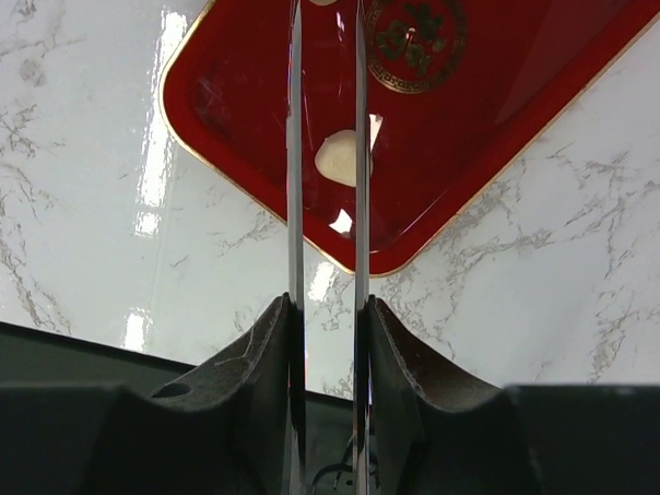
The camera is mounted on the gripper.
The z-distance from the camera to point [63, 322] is 29.0 cm.
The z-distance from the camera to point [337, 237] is 26.3 cm.
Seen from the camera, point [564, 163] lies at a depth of 25.2 cm.
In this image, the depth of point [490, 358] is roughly 31.0 cm.
